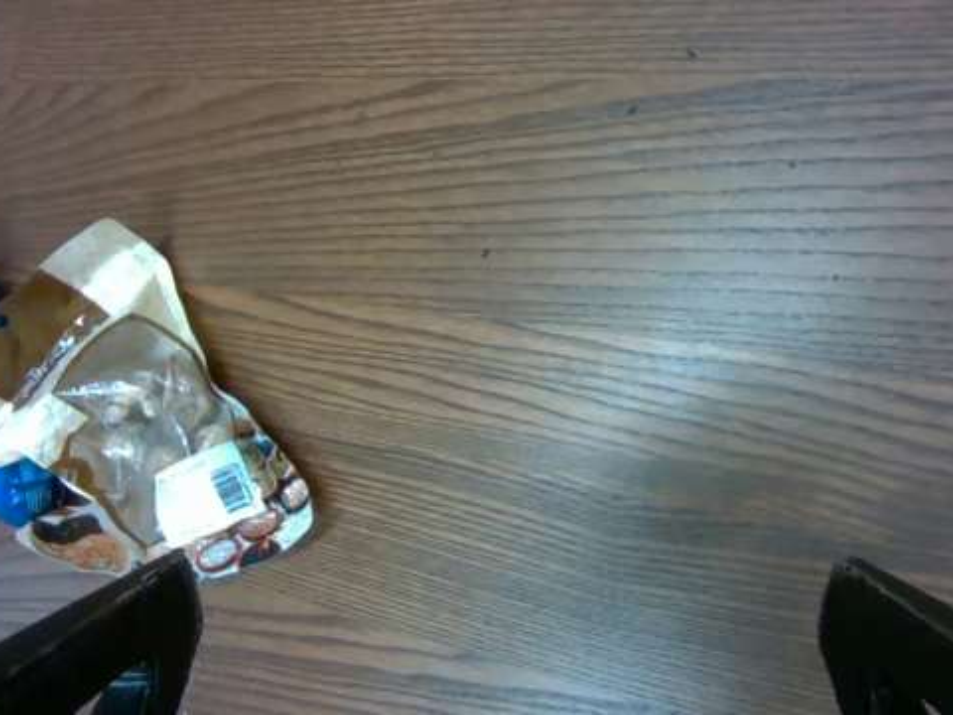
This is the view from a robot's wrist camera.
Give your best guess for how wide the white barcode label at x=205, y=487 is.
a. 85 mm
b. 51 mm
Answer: b
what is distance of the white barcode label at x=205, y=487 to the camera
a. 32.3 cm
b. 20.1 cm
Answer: a
